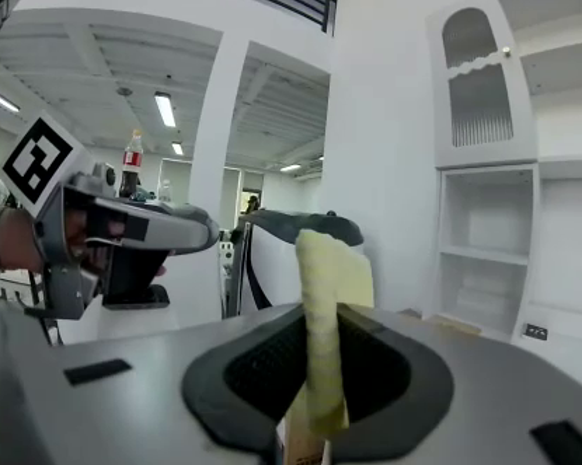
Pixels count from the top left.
Which one is farther, camera-wise: pixel (466, 210) or the cloth at (327, 328)?
Pixel (466, 210).
I want to know how far pixel (236, 191) is from the camera. [cm]
522.9 centimeters.
camera to pixel (209, 185) distance pls
[cm]
132.0 centimeters.
Of pixel (300, 346) and pixel (460, 280), which lies nearer to the camera?
Pixel (300, 346).
Determine whether pixel (154, 136) or pixel (293, 234) is closer to the camera.
Pixel (293, 234).
